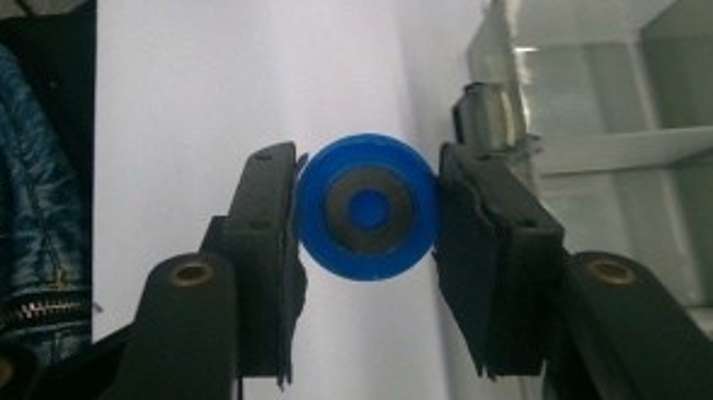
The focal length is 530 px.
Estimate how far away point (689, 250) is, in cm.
17.0
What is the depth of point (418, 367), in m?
0.162
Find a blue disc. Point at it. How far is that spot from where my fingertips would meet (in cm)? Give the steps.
Where the fingertips would meet: at (363, 181), depth ≈ 11.2 cm
Blue disc: at (367, 190), depth ≈ 8.7 cm
Ahead = object depth - fingertip depth = 8.7 - 11.2 = -2.5 cm
Right of the fingertips ≈ -0.1 cm
Down from the fingertips ≈ 0.0 cm
Total distance = √(ahead² + right² + down²) = √((-2.5)² + (-0.1)² + 0.0²) = 2.5 cm
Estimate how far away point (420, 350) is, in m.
0.163
